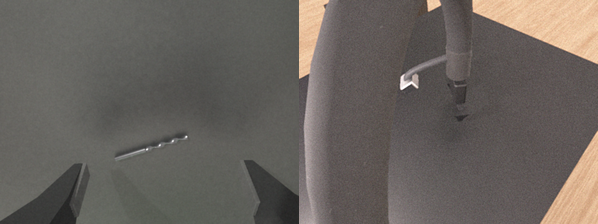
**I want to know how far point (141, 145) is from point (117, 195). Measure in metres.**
~0.053m.

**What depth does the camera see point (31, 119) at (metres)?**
~0.146m.

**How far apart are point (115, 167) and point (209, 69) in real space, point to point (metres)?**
~0.089m.

